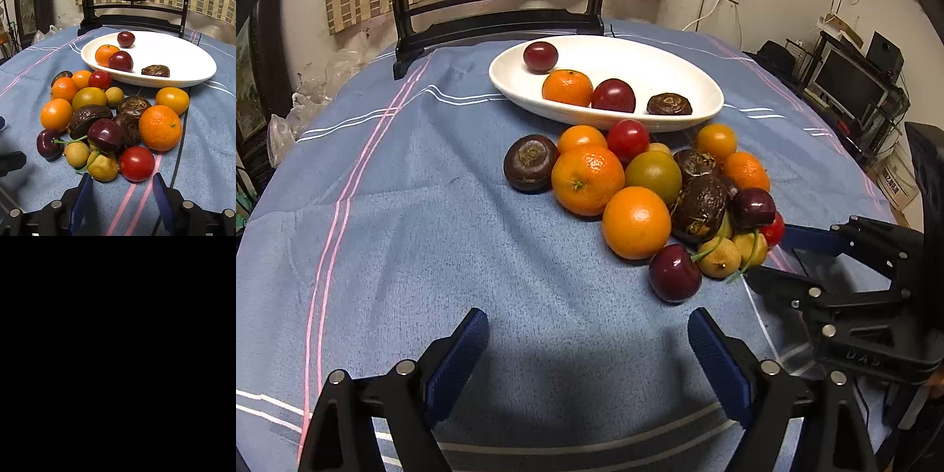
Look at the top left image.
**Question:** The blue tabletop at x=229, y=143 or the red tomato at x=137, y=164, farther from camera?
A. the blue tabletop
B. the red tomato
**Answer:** A. the blue tabletop

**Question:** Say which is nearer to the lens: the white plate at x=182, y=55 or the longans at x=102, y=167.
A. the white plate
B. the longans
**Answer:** B. the longans

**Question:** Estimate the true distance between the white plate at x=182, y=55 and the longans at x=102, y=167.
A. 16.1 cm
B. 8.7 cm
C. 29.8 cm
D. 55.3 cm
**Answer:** C. 29.8 cm

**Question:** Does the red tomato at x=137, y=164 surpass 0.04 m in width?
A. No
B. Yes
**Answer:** A. No

